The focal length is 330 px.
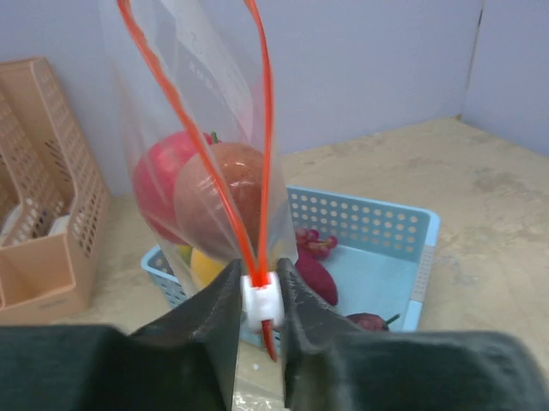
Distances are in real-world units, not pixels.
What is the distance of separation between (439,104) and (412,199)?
400mm

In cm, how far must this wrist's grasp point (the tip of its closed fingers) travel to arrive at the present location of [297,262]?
25.0

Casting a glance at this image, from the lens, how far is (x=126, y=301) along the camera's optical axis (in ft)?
1.456

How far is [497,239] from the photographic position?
1.513 feet

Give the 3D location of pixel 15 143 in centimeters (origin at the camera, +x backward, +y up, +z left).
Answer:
(-53.9, 10.7, 43.2)

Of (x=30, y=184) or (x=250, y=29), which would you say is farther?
(x=250, y=29)

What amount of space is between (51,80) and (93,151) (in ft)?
0.477

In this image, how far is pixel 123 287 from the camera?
468mm

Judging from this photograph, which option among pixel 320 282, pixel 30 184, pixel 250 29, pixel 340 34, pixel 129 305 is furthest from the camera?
pixel 340 34

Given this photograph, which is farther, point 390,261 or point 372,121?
point 372,121

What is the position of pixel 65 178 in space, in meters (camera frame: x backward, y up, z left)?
(-0.646, 0.059, 0.417)

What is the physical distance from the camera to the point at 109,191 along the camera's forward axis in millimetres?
689

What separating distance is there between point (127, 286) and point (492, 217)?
547 millimetres

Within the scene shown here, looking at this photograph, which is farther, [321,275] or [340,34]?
[340,34]

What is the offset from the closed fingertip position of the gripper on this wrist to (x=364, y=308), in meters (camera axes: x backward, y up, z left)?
(-0.242, -0.093, -0.109)

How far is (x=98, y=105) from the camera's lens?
0.612m

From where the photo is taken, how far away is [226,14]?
59.6 cm

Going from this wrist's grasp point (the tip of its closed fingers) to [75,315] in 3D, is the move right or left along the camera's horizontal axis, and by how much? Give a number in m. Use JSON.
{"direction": "left", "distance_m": 0.260}

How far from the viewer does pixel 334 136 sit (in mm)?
783

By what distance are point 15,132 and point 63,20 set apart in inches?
7.90

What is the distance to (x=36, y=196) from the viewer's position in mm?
557

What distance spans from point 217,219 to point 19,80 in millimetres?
613

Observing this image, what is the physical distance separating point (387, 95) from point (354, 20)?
18.5 cm

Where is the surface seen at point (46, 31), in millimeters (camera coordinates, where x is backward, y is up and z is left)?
(-538, 289, 378)

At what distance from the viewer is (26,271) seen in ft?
1.464

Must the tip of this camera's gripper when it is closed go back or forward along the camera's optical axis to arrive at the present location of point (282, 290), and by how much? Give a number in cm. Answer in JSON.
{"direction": "back", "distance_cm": 3.9}

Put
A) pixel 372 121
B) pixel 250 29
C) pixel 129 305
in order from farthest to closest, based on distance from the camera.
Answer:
pixel 372 121 → pixel 250 29 → pixel 129 305
